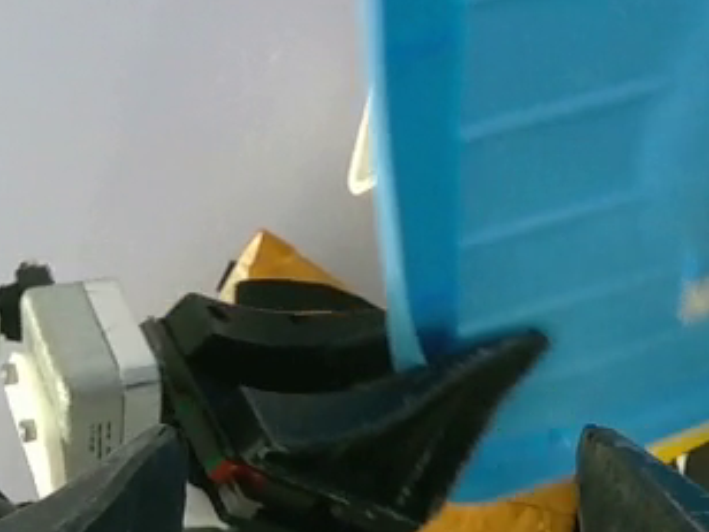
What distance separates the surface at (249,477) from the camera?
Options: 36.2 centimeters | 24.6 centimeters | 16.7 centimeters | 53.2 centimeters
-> 24.6 centimeters
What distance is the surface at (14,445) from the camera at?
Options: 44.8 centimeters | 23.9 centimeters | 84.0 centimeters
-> 84.0 centimeters
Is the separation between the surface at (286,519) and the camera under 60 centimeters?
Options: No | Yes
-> Yes
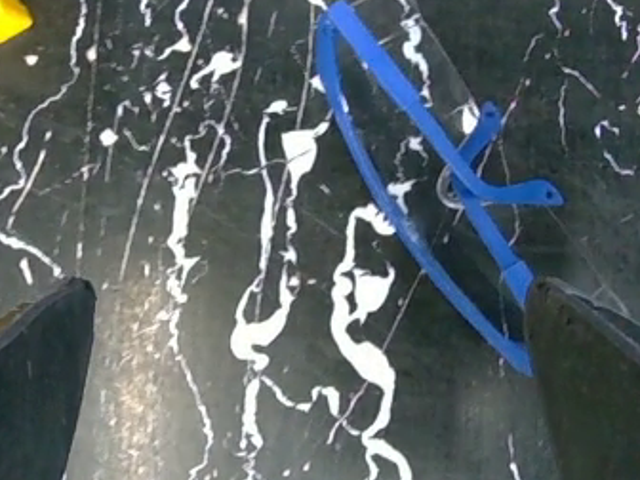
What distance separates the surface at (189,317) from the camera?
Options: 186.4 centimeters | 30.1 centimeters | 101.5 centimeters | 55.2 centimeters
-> 30.1 centimeters
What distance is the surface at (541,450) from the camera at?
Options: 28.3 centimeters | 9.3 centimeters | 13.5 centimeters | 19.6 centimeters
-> 28.3 centimeters
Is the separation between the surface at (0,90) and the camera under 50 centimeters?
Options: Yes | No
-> Yes
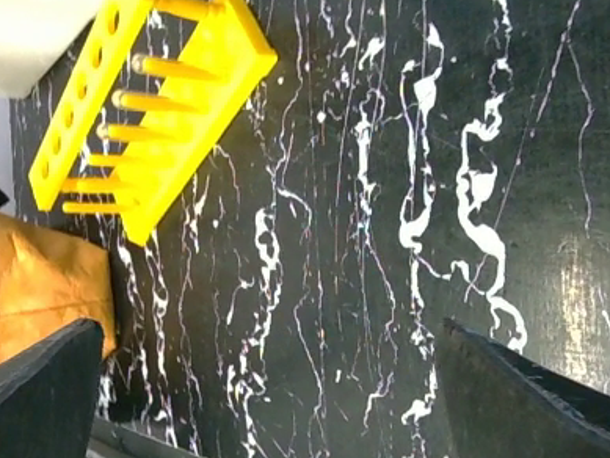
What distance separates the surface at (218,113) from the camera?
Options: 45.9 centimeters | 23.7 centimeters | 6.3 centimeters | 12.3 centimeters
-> 45.9 centimeters
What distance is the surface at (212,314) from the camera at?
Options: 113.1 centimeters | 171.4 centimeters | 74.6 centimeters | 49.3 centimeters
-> 49.3 centimeters
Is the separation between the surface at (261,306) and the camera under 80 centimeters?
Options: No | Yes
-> Yes
